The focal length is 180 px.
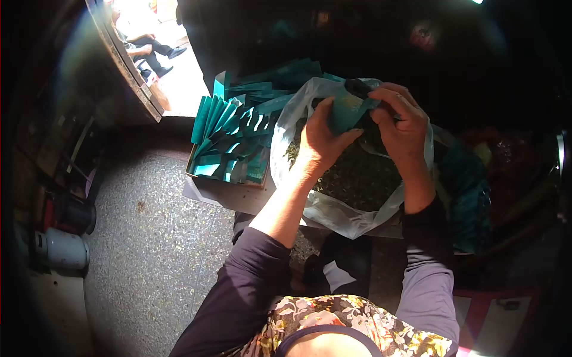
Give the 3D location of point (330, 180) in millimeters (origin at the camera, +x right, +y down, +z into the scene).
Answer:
(76, 8, 353)

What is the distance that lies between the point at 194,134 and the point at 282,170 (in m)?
0.267

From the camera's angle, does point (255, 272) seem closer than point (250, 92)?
Yes

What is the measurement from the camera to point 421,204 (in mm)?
216

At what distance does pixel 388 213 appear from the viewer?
35.7 cm

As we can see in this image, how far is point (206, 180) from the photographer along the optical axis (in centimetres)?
43.9

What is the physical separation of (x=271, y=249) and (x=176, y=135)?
2.510 meters

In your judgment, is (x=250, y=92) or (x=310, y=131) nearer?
(x=310, y=131)

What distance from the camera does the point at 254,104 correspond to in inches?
18.27

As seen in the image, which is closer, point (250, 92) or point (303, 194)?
point (303, 194)

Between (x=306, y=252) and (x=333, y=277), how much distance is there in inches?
19.87

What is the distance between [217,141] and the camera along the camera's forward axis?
0.371 meters

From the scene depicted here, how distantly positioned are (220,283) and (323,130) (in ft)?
0.905

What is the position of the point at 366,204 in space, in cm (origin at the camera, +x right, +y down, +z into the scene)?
(16.3, 6.1, 37.1)

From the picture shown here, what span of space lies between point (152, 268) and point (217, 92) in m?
1.138

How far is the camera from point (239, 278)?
0.228 meters

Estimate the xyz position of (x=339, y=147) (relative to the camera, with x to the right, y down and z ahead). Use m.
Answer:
(0.076, -0.046, 0.277)

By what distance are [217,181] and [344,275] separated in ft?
1.331

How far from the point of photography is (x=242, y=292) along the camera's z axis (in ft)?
0.675

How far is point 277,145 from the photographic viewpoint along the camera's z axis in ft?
1.167

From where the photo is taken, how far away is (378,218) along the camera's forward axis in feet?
1.144
